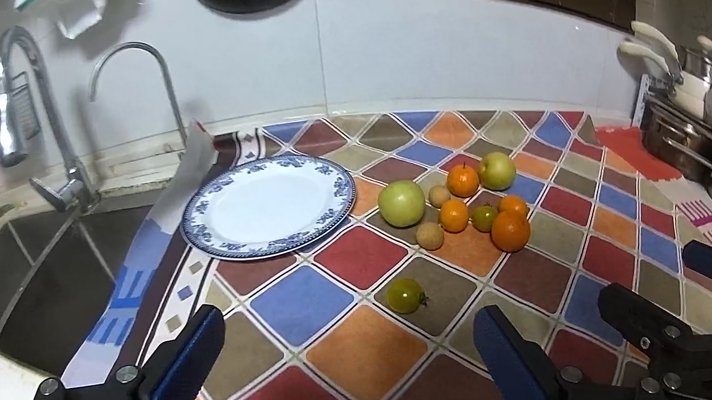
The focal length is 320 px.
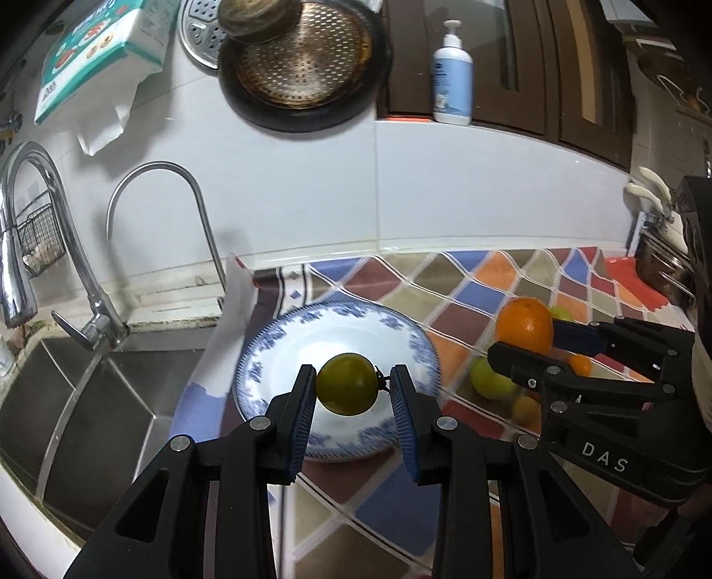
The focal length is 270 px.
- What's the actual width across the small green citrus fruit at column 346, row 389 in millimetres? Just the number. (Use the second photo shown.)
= 28
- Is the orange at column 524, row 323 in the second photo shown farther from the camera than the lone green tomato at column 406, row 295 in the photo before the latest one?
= no
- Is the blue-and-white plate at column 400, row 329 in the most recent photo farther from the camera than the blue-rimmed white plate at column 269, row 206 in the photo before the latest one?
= no
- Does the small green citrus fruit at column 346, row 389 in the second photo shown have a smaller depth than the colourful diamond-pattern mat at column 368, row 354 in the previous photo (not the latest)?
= yes
